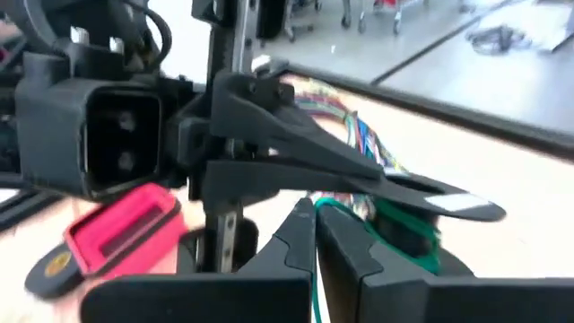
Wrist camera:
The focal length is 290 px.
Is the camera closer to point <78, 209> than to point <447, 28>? Yes.
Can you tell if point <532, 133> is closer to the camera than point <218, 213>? No.
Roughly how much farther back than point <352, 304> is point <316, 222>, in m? 0.022
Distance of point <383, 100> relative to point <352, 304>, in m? 0.450
